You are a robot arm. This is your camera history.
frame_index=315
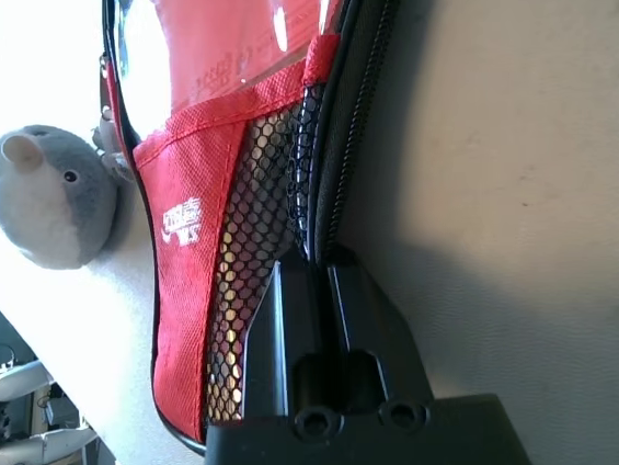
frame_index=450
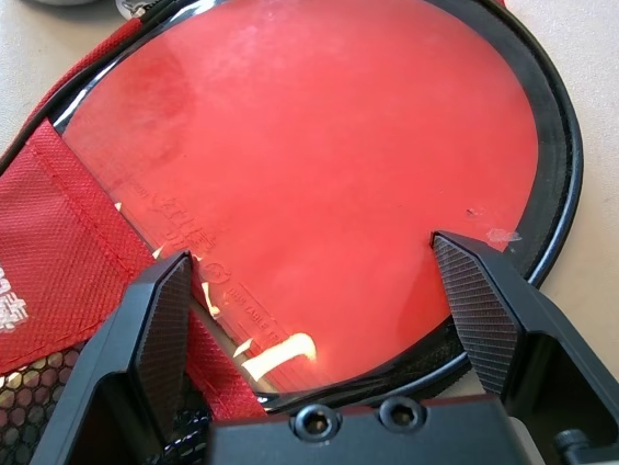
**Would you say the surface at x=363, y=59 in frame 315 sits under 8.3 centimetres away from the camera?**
no

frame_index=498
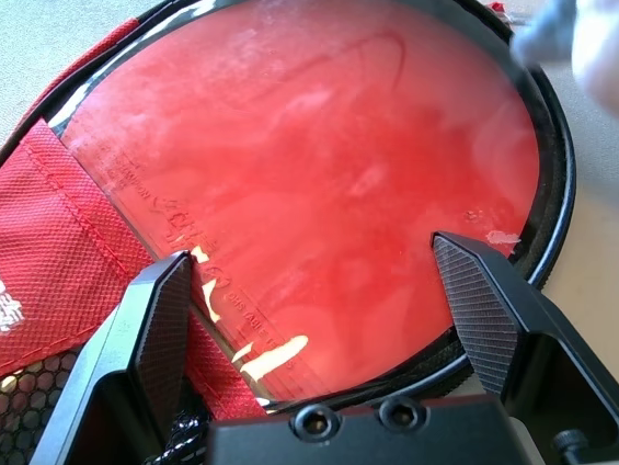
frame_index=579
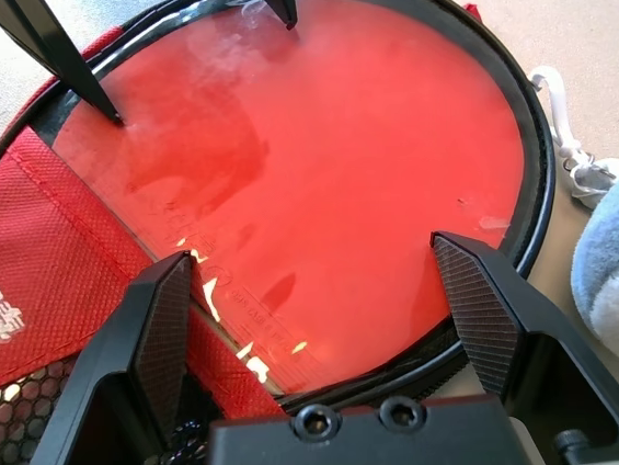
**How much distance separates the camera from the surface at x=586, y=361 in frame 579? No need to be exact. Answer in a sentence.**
Its depth is about 7 centimetres.

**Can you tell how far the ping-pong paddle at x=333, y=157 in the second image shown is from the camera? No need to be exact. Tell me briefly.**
About 14 centimetres from the camera.

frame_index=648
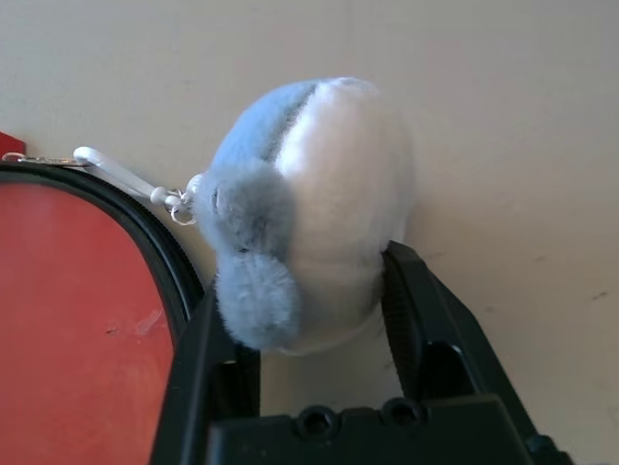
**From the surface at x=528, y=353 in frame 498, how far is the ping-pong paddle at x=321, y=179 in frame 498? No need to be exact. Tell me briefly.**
approx 8 centimetres

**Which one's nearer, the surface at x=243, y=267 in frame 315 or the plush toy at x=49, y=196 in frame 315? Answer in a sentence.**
The surface at x=243, y=267 in frame 315 is in front.

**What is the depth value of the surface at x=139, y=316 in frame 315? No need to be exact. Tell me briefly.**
27 centimetres, roughly.

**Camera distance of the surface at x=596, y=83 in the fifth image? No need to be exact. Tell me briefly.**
Approximately 23 centimetres.

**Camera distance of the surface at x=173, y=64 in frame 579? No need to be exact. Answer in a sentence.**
It's roughly 15 centimetres from the lens.

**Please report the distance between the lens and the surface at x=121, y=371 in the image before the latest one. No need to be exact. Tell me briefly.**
About 7 centimetres.

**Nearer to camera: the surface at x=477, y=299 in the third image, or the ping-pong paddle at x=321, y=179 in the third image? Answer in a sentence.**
The surface at x=477, y=299 in the third image is the nearer one.

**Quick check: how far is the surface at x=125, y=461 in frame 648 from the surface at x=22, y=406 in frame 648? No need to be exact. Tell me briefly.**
~4 centimetres

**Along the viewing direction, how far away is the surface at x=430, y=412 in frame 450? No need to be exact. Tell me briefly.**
Depth: 6 centimetres.

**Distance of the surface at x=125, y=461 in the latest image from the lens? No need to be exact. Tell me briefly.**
Depth: 15 centimetres.

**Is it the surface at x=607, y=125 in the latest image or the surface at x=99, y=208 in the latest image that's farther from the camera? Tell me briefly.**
the surface at x=607, y=125 in the latest image

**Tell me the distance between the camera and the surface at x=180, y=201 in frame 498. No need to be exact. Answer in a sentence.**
That's 13 centimetres.

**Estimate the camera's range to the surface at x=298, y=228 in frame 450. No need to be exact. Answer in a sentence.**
The depth is 13 centimetres.

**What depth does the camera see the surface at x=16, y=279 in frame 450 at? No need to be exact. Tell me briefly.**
Looks like 13 centimetres.

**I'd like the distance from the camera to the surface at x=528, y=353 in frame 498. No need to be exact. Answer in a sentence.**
I'd estimate 8 centimetres.

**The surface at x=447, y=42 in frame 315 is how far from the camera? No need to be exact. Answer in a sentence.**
It's 13 centimetres away.

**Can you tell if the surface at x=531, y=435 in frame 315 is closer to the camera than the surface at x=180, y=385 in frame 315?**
yes

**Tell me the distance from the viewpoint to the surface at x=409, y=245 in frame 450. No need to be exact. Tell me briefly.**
Approximately 12 centimetres.

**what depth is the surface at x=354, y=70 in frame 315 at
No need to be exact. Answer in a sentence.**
The camera is 11 centimetres from the surface at x=354, y=70 in frame 315.

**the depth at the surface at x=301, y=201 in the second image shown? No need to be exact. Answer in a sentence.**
Its depth is about 13 centimetres.

